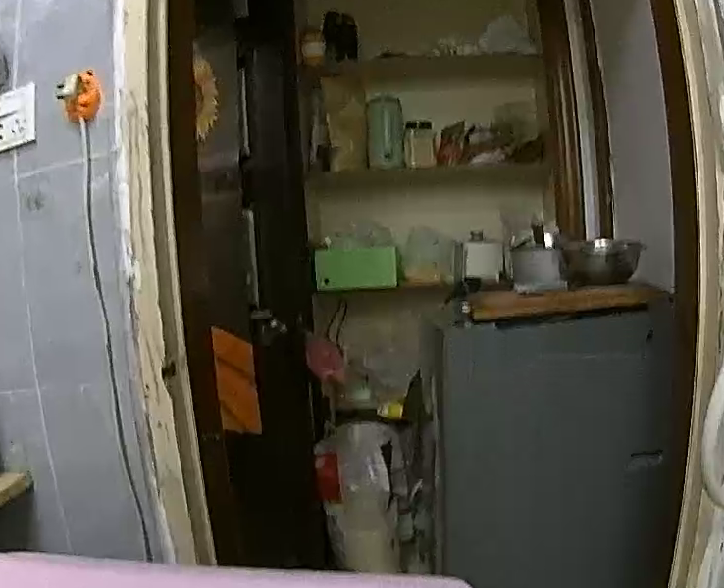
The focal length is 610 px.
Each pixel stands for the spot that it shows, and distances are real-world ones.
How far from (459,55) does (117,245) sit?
4.955 feet

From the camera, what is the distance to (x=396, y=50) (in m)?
2.005

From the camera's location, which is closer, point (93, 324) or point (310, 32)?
point (93, 324)

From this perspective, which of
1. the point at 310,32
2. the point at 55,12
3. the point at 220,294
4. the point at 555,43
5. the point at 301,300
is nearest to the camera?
the point at 55,12

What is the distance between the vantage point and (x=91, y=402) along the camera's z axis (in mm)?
740

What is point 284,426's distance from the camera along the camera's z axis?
1.527 meters

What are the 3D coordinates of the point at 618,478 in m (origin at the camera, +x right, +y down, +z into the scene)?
(0.494, 0.332, 1.039)

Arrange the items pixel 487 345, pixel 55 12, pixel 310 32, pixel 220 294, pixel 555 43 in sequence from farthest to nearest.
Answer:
pixel 310 32, pixel 555 43, pixel 220 294, pixel 487 345, pixel 55 12

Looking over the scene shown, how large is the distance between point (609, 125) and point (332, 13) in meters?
0.994

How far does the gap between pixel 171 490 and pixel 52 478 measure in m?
0.190

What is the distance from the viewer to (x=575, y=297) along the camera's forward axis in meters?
1.067

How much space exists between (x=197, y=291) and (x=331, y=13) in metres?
1.509

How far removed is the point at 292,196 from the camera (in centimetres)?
160.8

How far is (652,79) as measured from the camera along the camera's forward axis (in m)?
1.204

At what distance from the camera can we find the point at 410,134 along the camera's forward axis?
1.980m

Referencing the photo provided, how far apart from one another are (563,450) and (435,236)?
109.1cm

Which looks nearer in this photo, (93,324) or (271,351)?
(93,324)

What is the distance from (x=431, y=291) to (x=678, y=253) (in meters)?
1.243

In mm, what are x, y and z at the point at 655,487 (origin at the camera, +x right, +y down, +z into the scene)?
(581, 351, 1038)

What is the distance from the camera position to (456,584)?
440 mm

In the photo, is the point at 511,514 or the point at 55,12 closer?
the point at 55,12

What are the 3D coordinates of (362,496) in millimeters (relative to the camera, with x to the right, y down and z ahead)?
(2, 558, 1603)

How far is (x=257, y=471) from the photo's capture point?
151.7 centimetres
